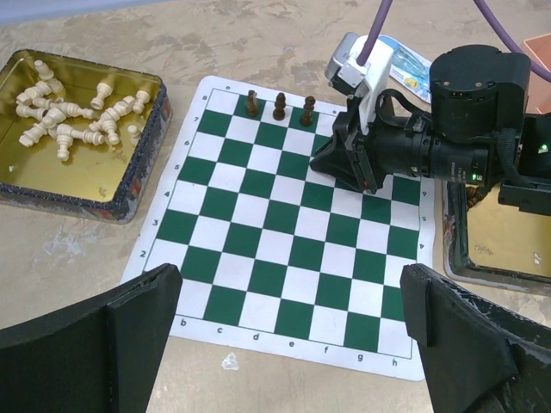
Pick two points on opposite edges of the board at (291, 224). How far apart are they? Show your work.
Physical size ≈ 33.0 cm
Endpoints: (154, 199), (431, 250)
Size in the image = √((431 - 154)² + (250 - 199)²) = 282 px
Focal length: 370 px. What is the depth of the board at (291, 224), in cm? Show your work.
Distance from the camera = focal length · physical size / size in the image = 370 · 33.0 / 282 = 43.3 cm
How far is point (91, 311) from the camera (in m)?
0.091
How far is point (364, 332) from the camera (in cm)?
39.5
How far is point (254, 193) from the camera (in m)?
0.441
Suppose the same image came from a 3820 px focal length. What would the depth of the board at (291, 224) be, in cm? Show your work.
Distance from the camera = focal length · physical size / size in the image = 3820 · 33.0 / 282 = 447.0 cm
